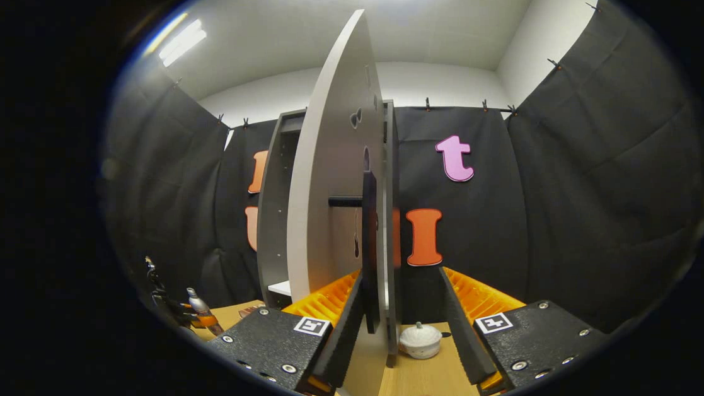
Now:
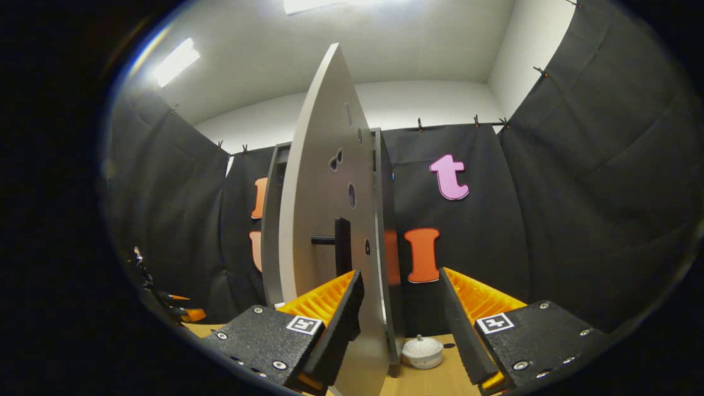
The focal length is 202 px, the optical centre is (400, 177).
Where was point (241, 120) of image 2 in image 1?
[242, 95]
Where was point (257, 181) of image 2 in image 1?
[256, 155]
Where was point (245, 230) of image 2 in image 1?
[241, 205]
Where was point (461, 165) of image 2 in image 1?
[468, 147]
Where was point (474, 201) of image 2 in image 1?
[479, 185]
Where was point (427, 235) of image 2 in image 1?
[429, 216]
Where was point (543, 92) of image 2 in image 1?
[555, 84]
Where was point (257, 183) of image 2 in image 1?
[256, 157]
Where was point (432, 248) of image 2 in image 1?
[433, 230]
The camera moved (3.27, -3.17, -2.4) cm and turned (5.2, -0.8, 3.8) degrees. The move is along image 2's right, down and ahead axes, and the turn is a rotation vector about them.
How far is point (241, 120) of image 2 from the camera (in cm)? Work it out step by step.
In image 1: (242, 95)
Lens distortion: too large to triangulate
Depth by eye ≈ 184.1 cm
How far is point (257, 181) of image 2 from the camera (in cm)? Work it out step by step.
In image 1: (256, 155)
Lens distortion: too large to triangulate
Depth by eye ≈ 97.5 cm
